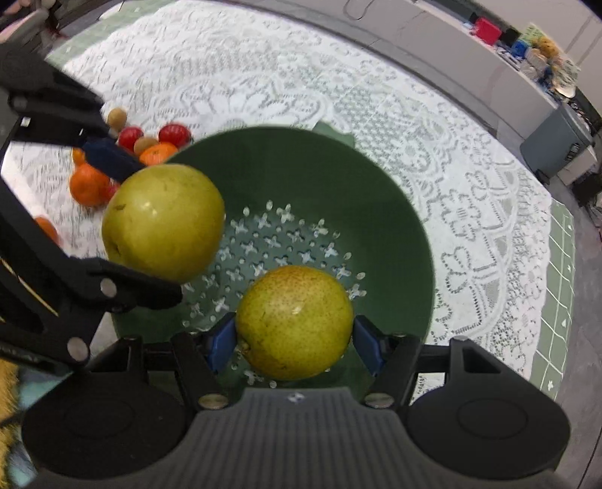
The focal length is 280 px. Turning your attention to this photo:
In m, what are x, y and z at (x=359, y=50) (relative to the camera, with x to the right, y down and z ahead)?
(0.108, -0.353, 0.388)

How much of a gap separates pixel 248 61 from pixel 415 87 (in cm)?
26.5

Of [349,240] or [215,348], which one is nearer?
[215,348]

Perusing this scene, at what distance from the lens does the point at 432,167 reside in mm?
305

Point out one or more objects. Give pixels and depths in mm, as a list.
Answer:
- pear (294, 321): 115 mm

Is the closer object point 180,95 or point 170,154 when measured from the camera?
point 170,154

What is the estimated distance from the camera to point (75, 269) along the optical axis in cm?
6.7

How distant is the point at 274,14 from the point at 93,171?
162.5 cm

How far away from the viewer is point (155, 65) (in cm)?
31.3

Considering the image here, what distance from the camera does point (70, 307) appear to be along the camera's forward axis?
6.1 cm

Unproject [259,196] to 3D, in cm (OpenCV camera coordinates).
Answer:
(-3.2, -4.8, 23.4)

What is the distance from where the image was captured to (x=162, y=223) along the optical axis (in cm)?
10.7

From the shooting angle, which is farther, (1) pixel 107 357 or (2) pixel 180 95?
(2) pixel 180 95

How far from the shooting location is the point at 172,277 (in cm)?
11.7

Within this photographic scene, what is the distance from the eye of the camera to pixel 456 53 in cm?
101.1

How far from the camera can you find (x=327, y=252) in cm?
24.3

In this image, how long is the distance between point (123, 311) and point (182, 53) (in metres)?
0.43

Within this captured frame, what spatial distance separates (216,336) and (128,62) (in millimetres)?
467
